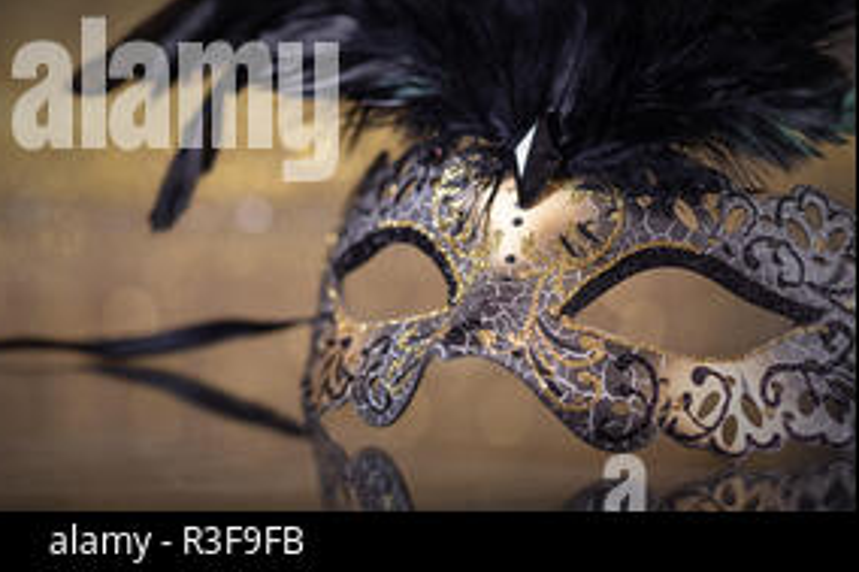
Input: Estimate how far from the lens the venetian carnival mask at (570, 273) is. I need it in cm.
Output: Roughly 55.5 centimetres.
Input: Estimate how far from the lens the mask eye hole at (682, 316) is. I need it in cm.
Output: Roughly 73.1 centimetres.
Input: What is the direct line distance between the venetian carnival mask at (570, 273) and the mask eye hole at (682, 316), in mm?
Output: Roughly 192 millimetres.
